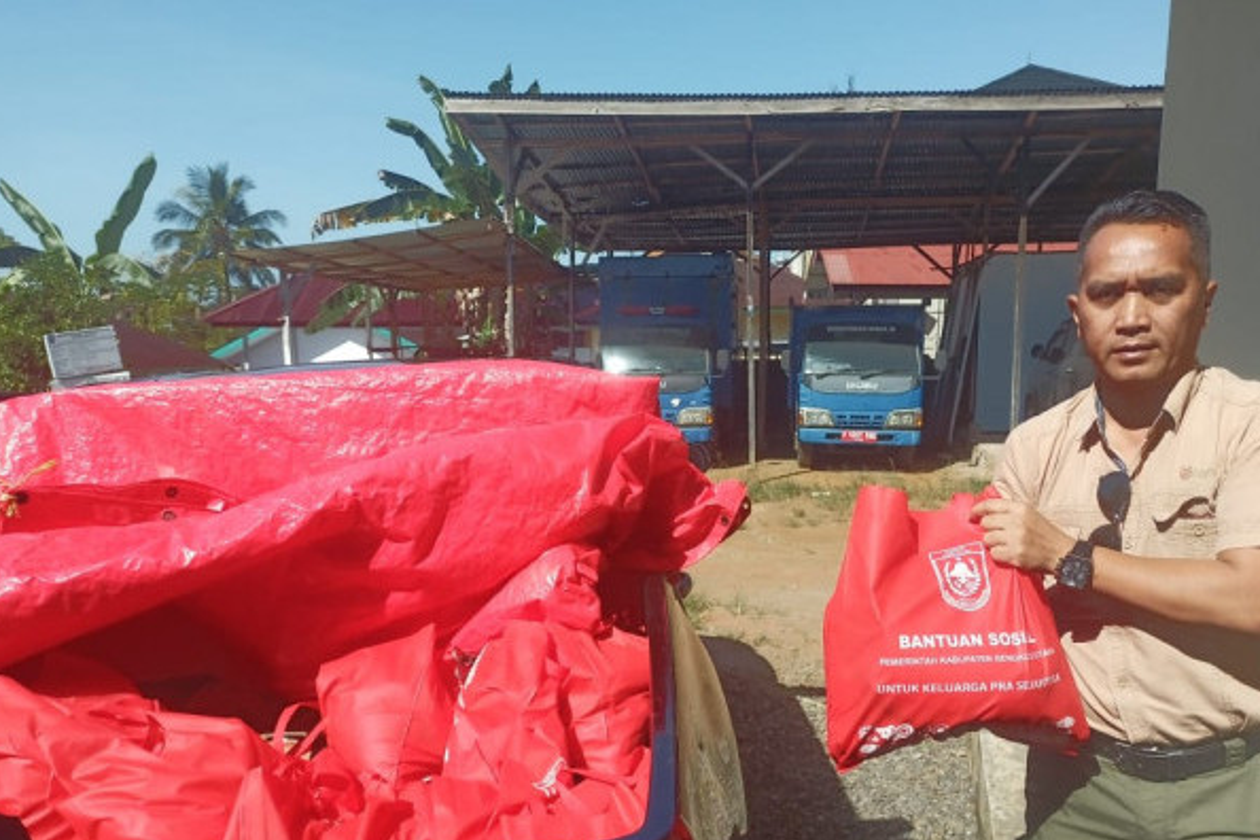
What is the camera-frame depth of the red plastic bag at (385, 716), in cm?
188.0
